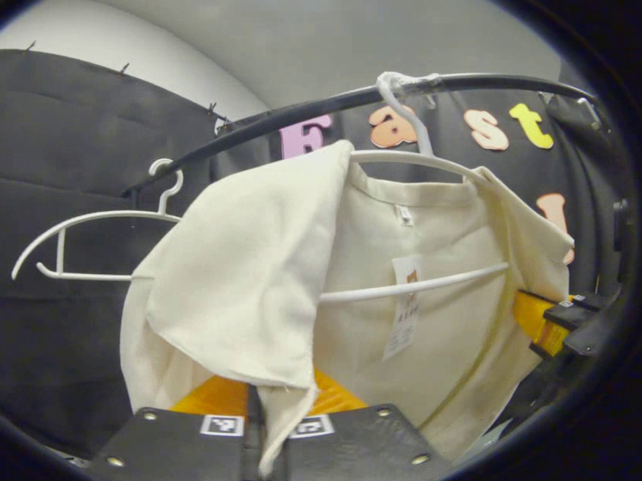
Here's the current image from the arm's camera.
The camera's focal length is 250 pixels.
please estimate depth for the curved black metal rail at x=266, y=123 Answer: about 23.4 centimeters
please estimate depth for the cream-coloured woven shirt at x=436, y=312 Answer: about 21.0 centimeters
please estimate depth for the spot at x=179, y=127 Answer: about 97.3 centimeters
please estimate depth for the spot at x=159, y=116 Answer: about 86.3 centimeters
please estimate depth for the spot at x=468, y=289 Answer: about 21.1 centimeters
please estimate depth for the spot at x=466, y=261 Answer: about 20.1 centimeters
